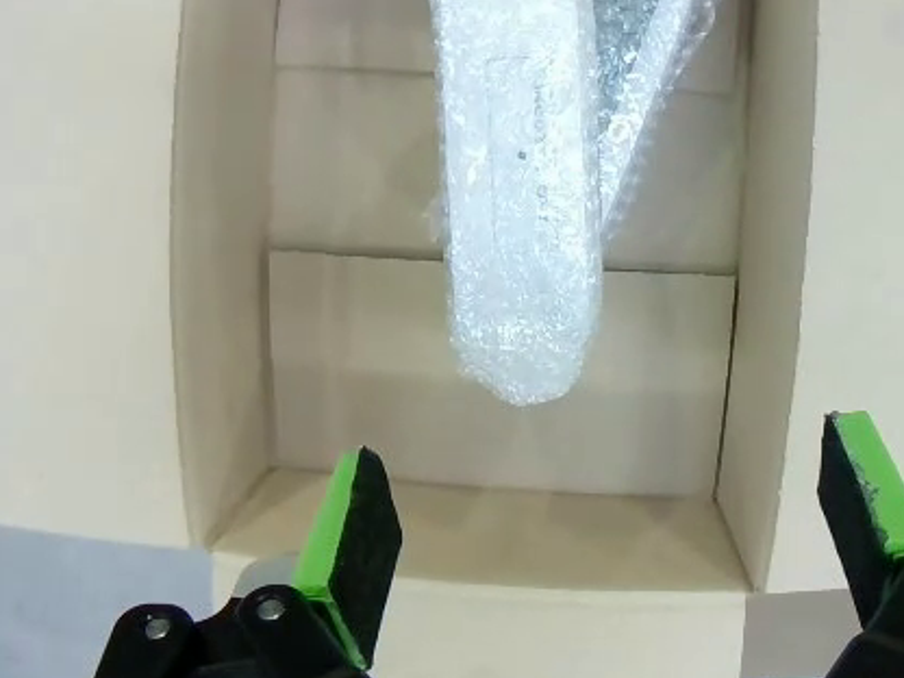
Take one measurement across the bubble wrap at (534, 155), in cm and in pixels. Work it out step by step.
Physical size ≈ 5.2 cm
Edge pixels: (444, 162), (595, 151)
Size in the image = √((595 - 444)² + (162 - 151)²) = 151 px
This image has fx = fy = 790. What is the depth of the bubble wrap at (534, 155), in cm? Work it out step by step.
Distance from the camera = focal length · physical size / size in the image = 790 · 5.2 / 151 = 27.2 cm
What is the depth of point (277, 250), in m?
0.399
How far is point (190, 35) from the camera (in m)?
0.296
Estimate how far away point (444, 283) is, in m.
0.400
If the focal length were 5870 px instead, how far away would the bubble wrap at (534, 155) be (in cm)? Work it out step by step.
Distance from the camera = focal length · physical size / size in the image = 5870 · 5.2 / 151 = 202.1 cm
